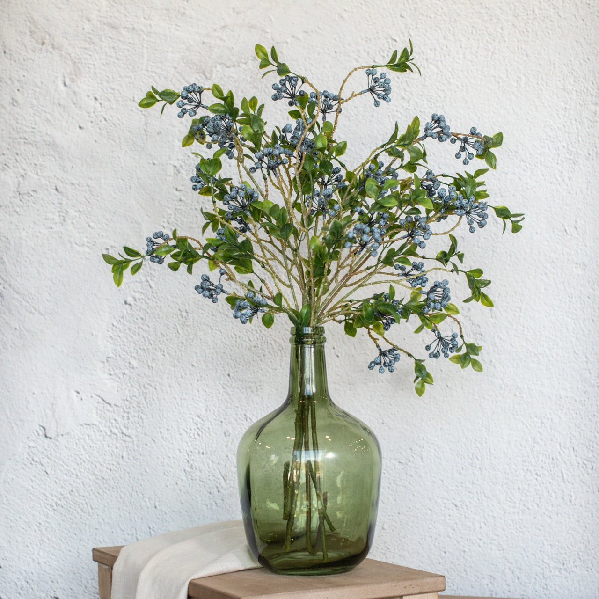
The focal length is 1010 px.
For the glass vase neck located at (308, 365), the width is 0.05 meters.
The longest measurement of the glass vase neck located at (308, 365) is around 0.09 meters.
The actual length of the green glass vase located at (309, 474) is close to 0.30 meters.
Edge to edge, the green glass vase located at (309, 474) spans 0.17 meters.
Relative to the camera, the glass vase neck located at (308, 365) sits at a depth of 1.27 meters.
